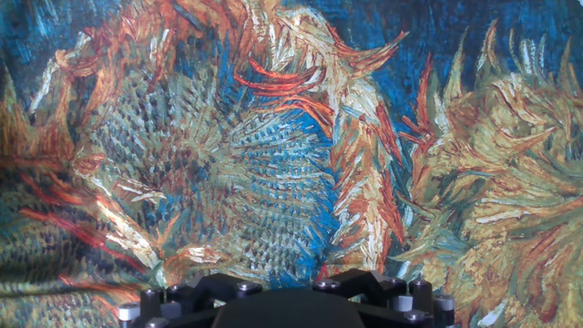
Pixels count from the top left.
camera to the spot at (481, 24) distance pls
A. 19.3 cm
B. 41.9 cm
B

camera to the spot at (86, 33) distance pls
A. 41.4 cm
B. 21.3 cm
A

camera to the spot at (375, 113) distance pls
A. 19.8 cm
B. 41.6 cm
B

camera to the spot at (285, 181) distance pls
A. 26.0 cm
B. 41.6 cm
B

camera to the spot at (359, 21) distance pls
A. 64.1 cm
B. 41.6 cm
B

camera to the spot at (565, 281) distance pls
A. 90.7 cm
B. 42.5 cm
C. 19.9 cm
B

